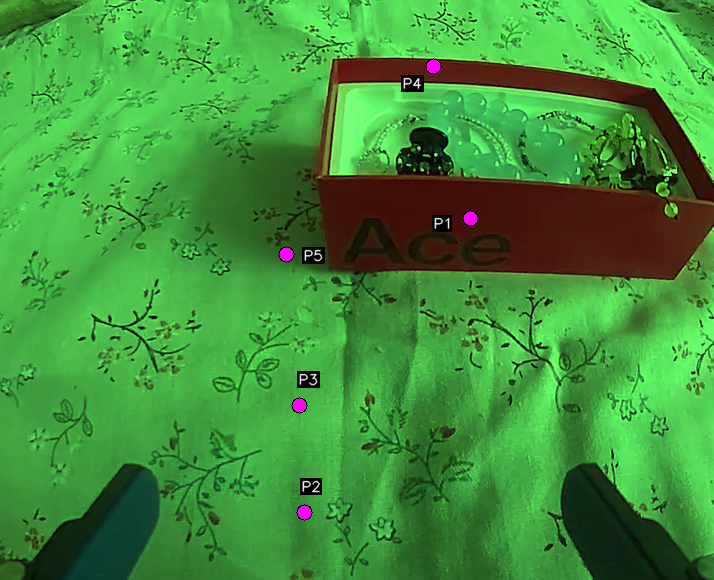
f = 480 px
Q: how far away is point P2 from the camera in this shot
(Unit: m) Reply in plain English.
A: Approximately 0.160 m.
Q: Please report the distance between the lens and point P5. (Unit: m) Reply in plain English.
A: About 0.229 m from the camera.
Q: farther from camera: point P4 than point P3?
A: Yes.
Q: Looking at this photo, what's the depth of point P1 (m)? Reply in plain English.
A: 0.186 m from the camera.
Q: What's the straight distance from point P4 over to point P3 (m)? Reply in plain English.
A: Close to 0.173 m.
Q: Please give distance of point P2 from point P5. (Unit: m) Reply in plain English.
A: Roughly 0.120 m in a straight line.
